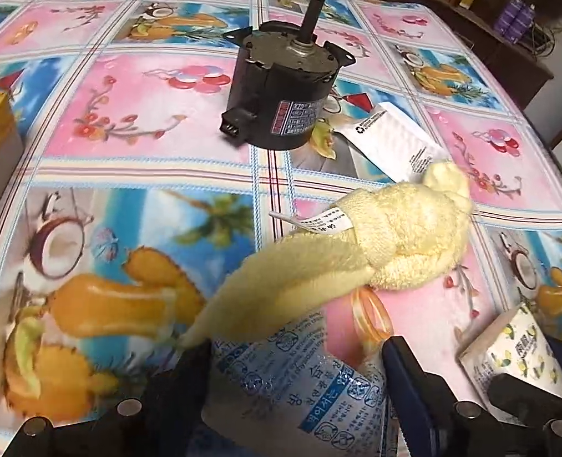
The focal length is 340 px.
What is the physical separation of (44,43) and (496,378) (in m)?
0.422

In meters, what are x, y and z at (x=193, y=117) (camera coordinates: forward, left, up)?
(0.205, 0.056, 0.071)

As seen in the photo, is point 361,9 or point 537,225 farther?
point 361,9

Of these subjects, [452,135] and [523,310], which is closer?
[523,310]

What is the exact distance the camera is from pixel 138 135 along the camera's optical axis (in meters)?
0.186

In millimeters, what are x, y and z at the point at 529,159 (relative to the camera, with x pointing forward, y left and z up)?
(287, -259, 80)

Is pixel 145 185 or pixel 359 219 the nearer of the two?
pixel 359 219

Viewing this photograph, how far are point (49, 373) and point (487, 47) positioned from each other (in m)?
1.561

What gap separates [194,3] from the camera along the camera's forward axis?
0.325m

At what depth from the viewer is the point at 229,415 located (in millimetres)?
95

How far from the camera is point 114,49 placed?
0.238 metres

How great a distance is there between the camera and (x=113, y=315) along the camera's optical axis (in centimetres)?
12.7

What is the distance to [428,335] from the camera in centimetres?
15.8

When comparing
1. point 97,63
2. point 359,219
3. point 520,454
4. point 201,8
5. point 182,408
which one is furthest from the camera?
point 201,8

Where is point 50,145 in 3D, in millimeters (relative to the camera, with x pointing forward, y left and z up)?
(167, 138, 53)

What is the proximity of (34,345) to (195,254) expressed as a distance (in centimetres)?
8.5

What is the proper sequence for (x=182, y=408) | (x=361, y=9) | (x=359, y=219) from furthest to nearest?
(x=361, y=9) → (x=359, y=219) → (x=182, y=408)

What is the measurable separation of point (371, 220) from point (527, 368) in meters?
0.114

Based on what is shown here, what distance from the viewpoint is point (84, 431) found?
63 millimetres

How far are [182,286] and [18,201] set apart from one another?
106 millimetres

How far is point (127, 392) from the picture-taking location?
111mm

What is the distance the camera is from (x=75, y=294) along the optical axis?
127 mm

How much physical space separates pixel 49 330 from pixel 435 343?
0.184 meters
